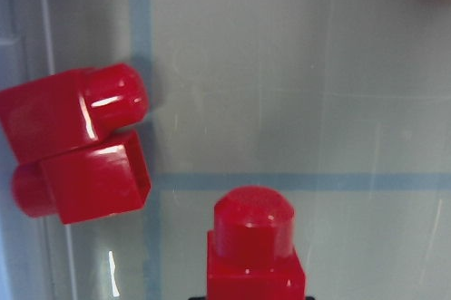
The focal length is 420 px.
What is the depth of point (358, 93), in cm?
20.5
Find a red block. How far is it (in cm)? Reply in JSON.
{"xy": [255, 296], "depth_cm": 13.1}
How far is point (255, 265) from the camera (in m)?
0.133
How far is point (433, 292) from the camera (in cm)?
24.0
